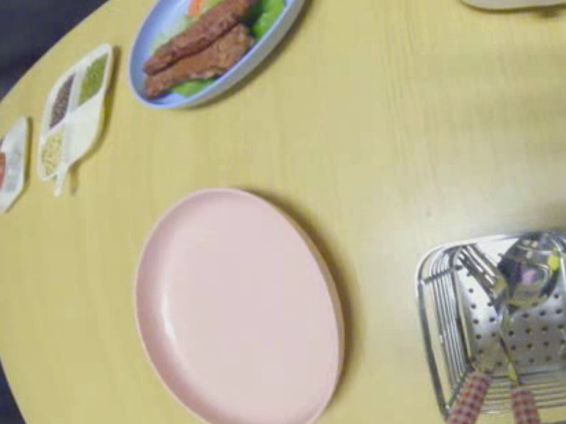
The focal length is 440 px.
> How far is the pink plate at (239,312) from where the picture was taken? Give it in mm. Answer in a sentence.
The camera is separated from the pink plate at (239,312) by 351 mm.
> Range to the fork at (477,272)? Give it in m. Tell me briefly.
The fork at (477,272) sits 0.256 m from the camera.
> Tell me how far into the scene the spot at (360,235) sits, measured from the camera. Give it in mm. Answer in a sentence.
The spot at (360,235) has a depth from the camera of 309 mm.
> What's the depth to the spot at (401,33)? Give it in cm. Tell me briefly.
The spot at (401,33) sits 31.7 cm from the camera.
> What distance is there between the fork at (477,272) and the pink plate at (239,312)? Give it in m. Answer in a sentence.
A string stretched from the fork at (477,272) to the pink plate at (239,312) would measure 0.191 m.
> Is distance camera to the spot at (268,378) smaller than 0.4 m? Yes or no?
yes
